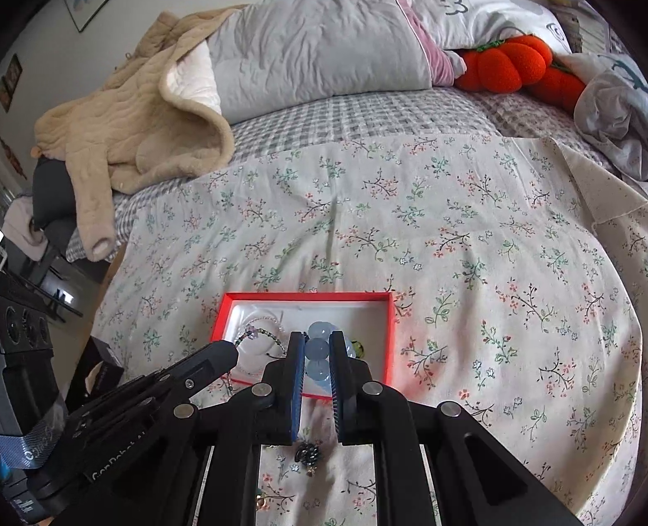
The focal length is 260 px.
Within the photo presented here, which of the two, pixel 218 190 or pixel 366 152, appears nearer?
pixel 366 152

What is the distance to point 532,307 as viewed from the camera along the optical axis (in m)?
0.207

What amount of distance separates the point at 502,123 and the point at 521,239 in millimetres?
358

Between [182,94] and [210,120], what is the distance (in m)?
0.192

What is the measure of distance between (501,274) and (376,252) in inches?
6.08

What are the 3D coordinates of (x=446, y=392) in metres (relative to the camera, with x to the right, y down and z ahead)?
(0.113, 0.117, 0.193)

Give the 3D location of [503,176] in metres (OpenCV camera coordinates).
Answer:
(0.285, -0.141, 0.317)

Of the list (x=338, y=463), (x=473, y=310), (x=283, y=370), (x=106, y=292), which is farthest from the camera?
(x=106, y=292)

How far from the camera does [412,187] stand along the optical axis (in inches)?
14.47

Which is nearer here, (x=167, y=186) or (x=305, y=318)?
(x=305, y=318)

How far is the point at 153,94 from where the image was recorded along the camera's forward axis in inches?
23.84

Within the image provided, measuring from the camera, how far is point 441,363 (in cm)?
21.1

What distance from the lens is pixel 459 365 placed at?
0.203m

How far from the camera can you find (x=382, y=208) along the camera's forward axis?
1.186 feet

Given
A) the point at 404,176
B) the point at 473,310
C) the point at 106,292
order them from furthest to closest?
the point at 106,292 > the point at 404,176 > the point at 473,310

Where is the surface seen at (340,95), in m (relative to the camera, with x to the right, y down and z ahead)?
(0.047, -0.468, 0.601)

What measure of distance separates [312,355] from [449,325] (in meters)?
0.175

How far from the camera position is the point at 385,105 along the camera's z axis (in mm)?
495

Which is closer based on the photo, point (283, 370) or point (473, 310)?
point (283, 370)

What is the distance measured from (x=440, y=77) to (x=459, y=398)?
27.38 inches

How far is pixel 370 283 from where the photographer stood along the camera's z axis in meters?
0.282

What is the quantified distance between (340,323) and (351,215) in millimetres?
185

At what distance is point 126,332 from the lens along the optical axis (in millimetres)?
349
